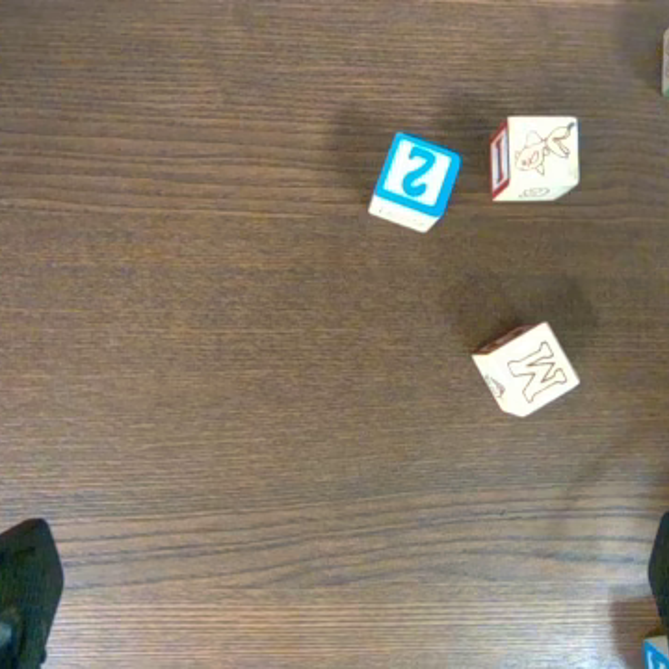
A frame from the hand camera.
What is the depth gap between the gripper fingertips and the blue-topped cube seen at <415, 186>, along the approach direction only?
7.2 in.

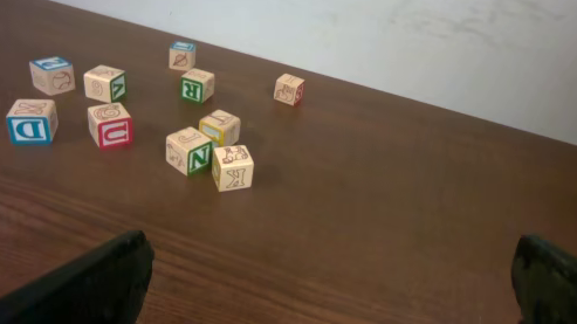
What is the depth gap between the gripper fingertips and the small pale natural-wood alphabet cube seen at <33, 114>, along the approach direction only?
9.1 in.

